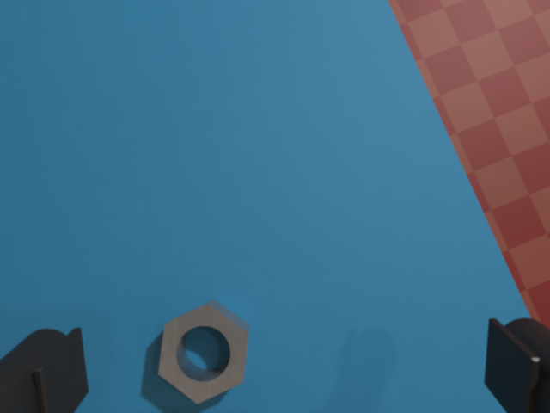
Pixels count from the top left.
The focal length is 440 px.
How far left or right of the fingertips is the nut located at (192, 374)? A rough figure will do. left: 3 centimetres
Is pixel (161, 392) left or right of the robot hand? left
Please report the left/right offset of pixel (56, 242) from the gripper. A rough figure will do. left: 10 centimetres
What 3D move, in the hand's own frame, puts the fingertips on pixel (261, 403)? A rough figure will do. left: 1 centimetre; down: 6 centimetres; forward: 6 centimetres
